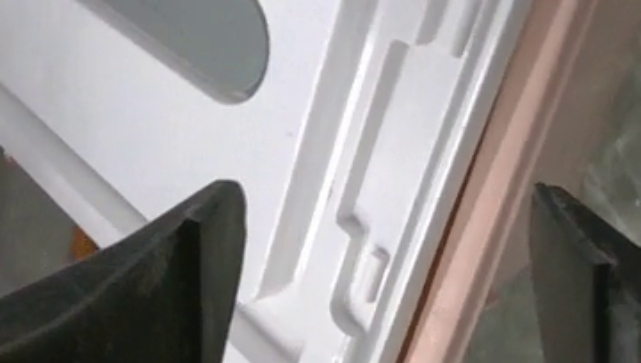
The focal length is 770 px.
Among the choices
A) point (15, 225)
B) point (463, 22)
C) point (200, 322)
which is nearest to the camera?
point (200, 322)

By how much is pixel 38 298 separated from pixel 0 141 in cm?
25.9

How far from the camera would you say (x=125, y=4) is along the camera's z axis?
0.270 meters

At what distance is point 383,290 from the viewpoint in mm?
216

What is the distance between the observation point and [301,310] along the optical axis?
24.2 cm

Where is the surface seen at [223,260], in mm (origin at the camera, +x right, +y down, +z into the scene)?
(-18, 15, 158)

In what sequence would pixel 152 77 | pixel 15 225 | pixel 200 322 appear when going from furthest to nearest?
1. pixel 15 225
2. pixel 152 77
3. pixel 200 322

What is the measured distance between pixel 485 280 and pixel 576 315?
104 mm

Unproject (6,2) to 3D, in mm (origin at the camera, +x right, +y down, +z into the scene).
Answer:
(-124, -72, 320)

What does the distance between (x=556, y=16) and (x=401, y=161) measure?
0.179ft

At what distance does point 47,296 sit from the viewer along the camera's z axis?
0.099 m

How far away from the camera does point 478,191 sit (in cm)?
19.9

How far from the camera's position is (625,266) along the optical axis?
98mm

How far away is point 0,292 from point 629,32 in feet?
1.977

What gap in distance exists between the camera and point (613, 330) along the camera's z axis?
0.294ft

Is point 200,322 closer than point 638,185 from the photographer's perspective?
Yes

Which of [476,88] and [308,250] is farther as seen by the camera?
[308,250]

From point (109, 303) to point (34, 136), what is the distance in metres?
0.245

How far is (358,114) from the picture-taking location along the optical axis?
0.683 feet

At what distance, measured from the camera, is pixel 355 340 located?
22.5cm

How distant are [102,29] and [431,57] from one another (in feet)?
0.463

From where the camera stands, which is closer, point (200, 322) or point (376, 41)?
point (200, 322)

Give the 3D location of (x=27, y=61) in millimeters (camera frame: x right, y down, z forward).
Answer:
(-114, -48, 317)
